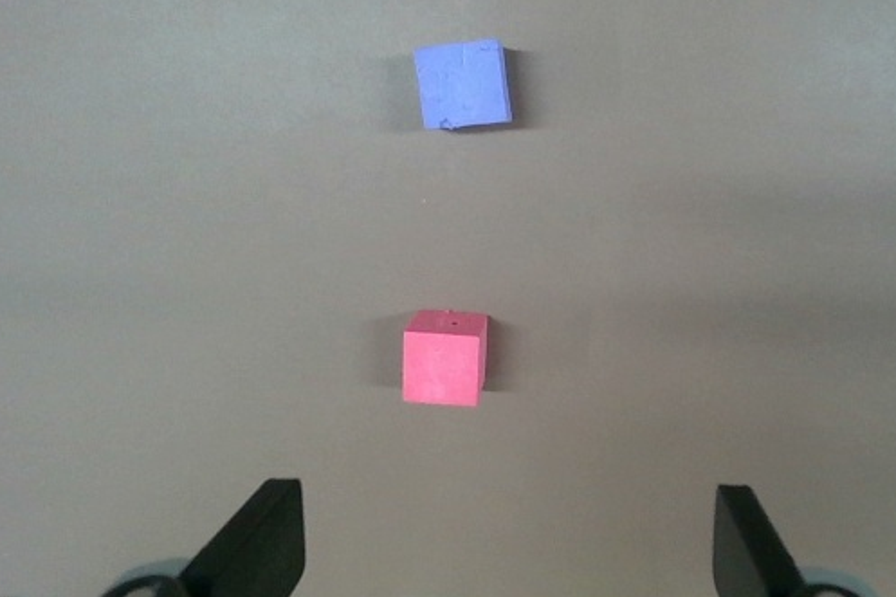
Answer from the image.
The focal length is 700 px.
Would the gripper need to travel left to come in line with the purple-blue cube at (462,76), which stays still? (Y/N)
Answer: Y
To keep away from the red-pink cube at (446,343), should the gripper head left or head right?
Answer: right
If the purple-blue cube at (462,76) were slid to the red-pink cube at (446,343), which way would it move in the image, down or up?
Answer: down
